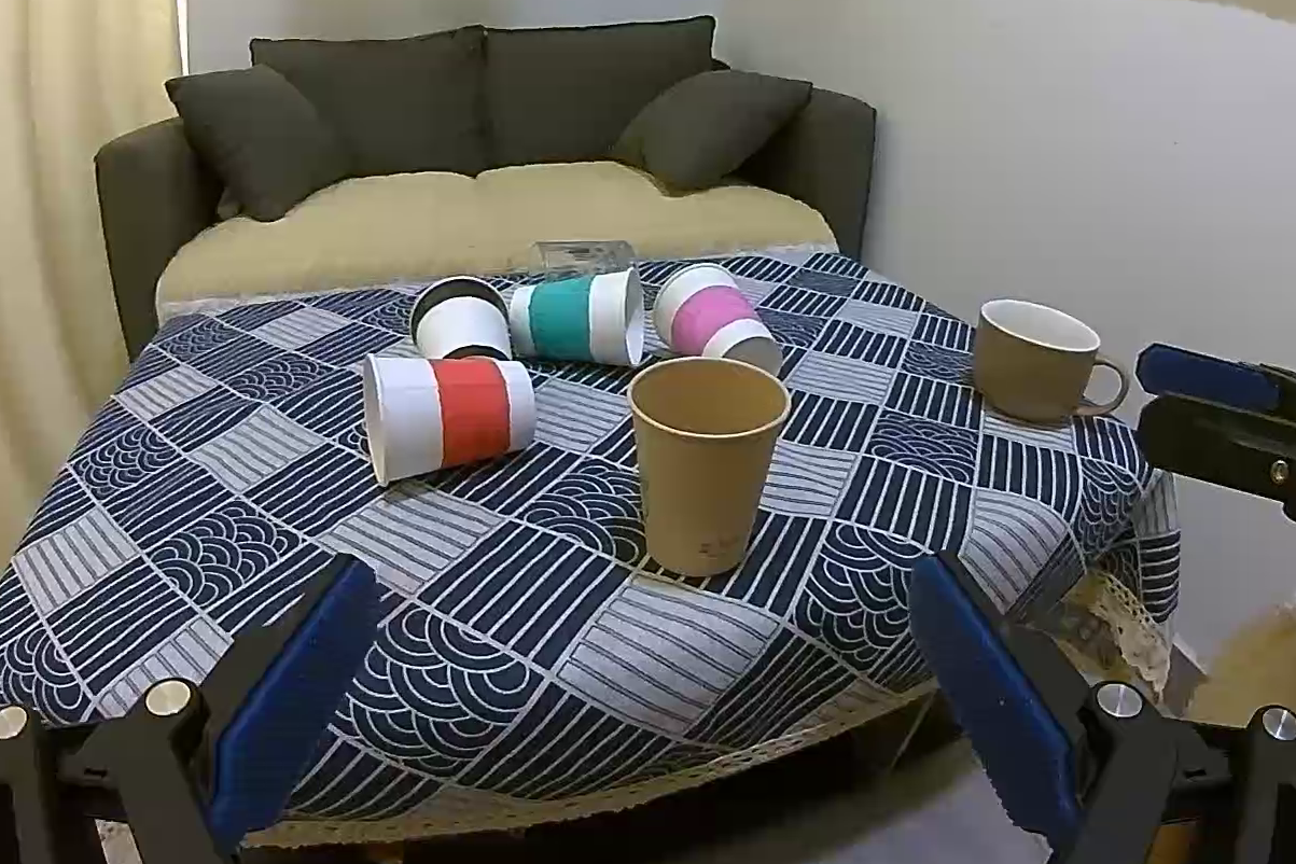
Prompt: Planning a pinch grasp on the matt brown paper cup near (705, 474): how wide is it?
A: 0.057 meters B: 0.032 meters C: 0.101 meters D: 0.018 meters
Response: A: 0.057 meters

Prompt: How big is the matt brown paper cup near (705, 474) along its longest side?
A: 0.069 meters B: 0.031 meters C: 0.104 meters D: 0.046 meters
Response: C: 0.104 meters

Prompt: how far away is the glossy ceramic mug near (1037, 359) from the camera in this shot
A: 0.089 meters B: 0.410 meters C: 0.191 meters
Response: B: 0.410 meters

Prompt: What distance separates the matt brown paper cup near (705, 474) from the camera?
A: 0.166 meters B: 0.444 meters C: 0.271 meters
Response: C: 0.271 meters

